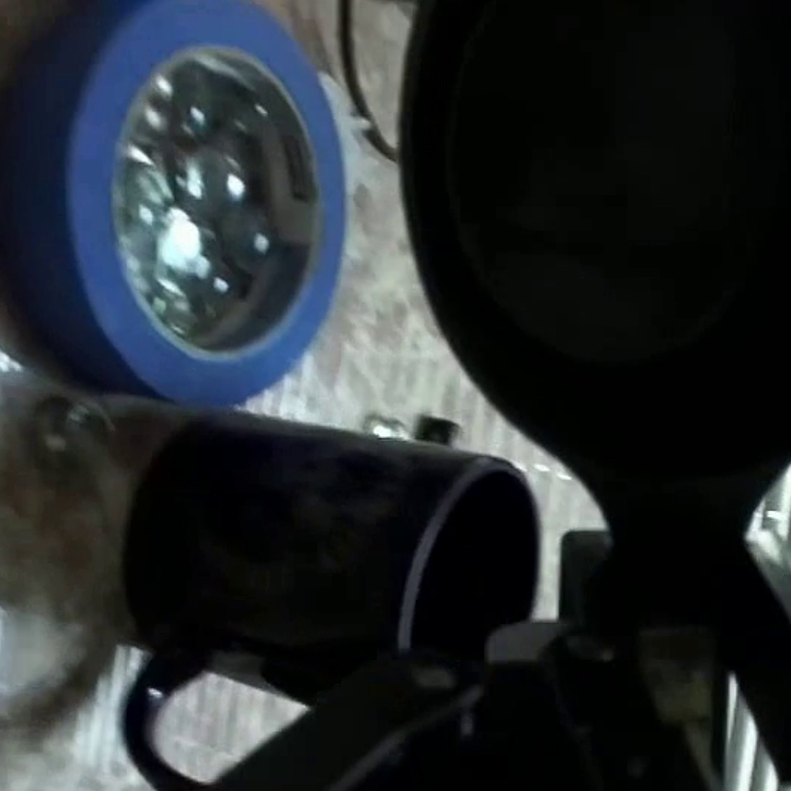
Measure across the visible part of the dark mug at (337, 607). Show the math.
Physical size ~ 11.8 cm
Endpoints: (130, 607), (531, 607)
Apparent size = 531 - 130 = 401 px
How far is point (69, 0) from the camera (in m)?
0.265
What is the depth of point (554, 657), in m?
0.129
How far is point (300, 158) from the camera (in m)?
0.321
